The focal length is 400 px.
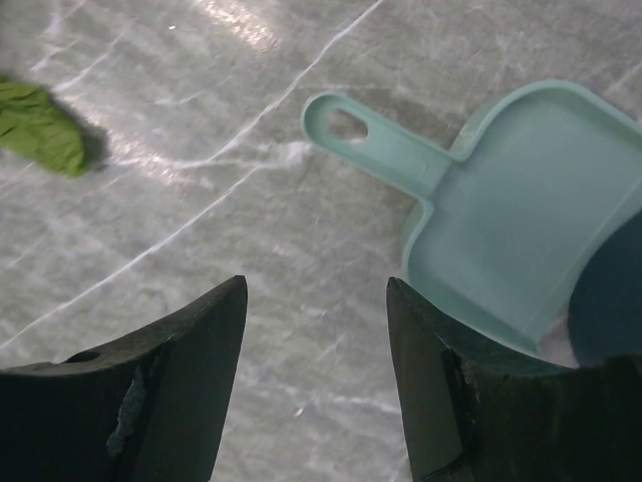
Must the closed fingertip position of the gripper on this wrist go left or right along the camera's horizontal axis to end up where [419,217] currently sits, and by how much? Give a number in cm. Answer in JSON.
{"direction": "right", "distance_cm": 5.6}

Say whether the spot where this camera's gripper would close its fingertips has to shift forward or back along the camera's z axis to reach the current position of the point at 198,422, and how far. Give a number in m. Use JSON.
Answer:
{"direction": "back", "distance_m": 0.054}

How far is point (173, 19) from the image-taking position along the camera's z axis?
8.04 inches

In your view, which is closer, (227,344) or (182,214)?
(227,344)

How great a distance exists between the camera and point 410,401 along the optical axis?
102mm

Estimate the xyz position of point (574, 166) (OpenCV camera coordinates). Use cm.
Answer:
(14.2, -4.2, 22.6)

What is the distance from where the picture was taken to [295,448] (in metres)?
0.300

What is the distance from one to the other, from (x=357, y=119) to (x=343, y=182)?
0.036 metres

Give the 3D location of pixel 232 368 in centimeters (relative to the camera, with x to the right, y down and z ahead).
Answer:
(-3.1, 4.1, 12.5)

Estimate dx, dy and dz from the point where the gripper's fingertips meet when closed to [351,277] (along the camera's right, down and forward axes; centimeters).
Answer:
(2.0, 0.6, 10.2)

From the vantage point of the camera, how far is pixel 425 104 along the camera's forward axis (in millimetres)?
216

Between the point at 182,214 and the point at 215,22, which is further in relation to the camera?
the point at 182,214

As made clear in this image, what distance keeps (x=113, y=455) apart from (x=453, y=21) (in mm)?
226

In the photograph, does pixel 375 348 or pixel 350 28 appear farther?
pixel 375 348

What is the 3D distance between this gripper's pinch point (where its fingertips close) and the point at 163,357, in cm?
7.7

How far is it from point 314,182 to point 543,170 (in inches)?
5.23

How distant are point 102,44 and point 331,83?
0.407ft

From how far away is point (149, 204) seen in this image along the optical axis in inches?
9.35

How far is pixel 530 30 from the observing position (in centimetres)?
20.3

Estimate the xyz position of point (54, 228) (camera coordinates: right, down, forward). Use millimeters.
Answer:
(-171, -7, 244)

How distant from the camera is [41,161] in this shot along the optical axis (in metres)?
0.213

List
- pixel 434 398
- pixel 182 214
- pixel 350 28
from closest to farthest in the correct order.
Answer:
pixel 434 398, pixel 350 28, pixel 182 214

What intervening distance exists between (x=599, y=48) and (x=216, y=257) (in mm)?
245

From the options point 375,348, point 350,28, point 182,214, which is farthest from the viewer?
point 375,348

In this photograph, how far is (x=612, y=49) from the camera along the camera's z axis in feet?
0.674

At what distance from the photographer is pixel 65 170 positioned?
217 millimetres

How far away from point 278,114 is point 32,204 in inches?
6.36
